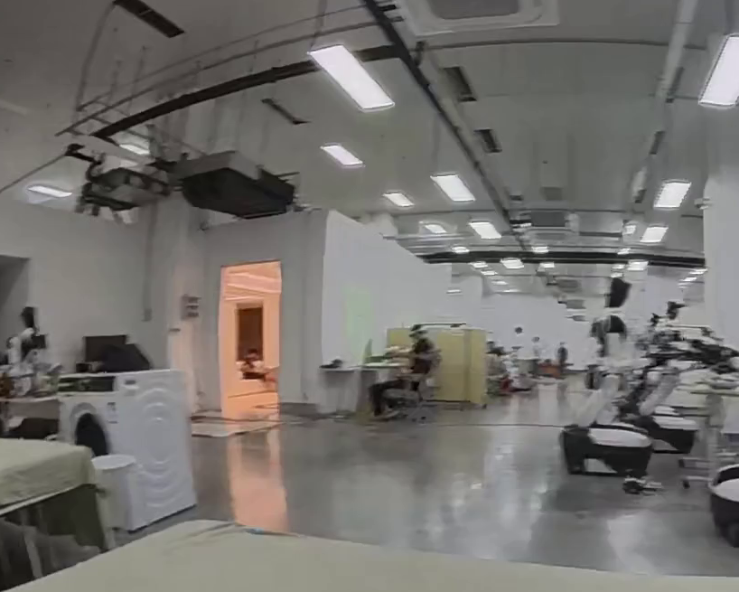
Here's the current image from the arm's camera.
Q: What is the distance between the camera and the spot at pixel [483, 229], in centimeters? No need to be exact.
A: Looking through the camera, the spot at pixel [483, 229] is about 839 centimeters away.
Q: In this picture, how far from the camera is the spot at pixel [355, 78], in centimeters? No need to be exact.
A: The distance between the lens and the spot at pixel [355, 78] is 461 centimeters.
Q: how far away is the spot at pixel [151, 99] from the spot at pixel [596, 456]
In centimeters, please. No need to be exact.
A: The actual distance between the spot at pixel [596, 456] and the spot at pixel [151, 99] is close to 800 centimeters.
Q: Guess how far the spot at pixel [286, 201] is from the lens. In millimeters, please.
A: The spot at pixel [286, 201] has a depth from the camera of 7948 millimeters.
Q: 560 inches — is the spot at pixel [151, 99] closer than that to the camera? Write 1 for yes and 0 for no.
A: 1
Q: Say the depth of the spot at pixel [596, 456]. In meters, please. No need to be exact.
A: The spot at pixel [596, 456] has a depth from the camera of 3.38 meters.
